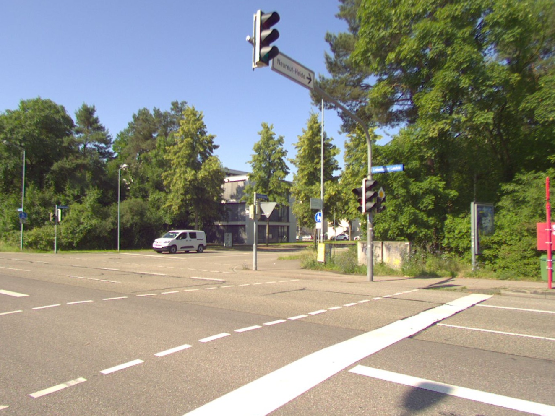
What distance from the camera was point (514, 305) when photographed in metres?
9.55

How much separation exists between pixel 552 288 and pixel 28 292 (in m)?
13.3

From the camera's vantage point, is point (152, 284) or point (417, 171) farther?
point (417, 171)

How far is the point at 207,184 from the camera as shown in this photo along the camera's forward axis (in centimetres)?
3723

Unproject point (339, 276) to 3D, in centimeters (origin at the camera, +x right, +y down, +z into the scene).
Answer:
(244, 268, 1705)

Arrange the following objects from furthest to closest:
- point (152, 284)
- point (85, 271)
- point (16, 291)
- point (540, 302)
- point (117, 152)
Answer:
point (117, 152) → point (85, 271) → point (152, 284) → point (540, 302) → point (16, 291)

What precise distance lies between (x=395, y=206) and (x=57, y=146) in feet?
121

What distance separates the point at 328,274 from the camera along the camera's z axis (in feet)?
59.8

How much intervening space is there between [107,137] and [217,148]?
556 inches

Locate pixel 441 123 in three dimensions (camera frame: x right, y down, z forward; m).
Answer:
(6.52, -3.28, 17.77)

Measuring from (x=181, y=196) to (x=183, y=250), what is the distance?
19.7ft

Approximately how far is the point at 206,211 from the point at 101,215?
9.87m

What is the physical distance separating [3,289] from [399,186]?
15582 mm

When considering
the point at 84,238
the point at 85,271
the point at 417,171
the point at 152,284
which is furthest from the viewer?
the point at 84,238

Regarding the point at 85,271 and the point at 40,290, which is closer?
the point at 40,290

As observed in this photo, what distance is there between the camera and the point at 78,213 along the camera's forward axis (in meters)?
37.0

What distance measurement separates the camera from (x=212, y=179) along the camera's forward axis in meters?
38.6

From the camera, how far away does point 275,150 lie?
47595 mm

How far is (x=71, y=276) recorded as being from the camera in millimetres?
13781

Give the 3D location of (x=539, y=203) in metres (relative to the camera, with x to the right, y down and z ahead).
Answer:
(9.74, -0.14, 16.85)

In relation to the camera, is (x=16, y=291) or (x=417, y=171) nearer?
(x=16, y=291)

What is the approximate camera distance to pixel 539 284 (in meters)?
13.8

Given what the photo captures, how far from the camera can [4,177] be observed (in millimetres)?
39389
